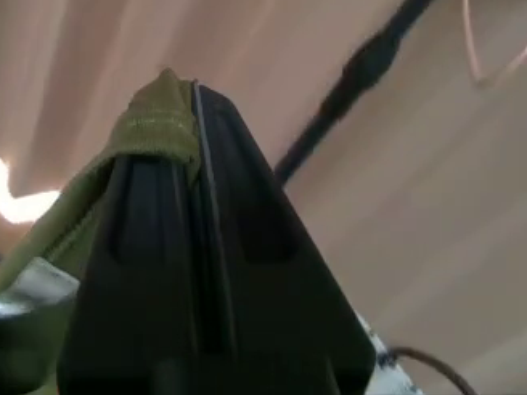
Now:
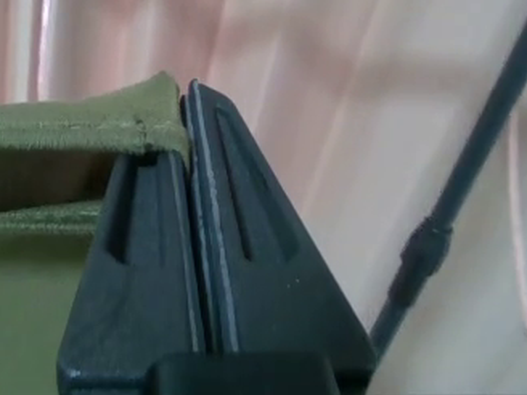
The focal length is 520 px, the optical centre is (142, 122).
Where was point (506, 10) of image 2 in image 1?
out of view
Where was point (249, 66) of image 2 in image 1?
out of view
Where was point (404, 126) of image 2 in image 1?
out of view
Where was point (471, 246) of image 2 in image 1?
[387, 105]
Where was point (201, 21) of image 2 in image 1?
out of view
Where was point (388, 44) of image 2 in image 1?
out of view
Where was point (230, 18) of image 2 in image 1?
out of view
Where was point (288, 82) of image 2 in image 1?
out of view
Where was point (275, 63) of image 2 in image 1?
out of view
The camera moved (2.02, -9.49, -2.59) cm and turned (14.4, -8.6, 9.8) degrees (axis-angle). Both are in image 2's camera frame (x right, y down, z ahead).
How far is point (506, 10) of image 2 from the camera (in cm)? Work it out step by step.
Same point in image 1: out of view, so can't triangulate
Estimated depth ≈ 62.3 cm
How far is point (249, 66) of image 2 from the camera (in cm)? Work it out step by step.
Same point in image 1: out of view, so can't triangulate
Estimated depth ≈ 75.8 cm
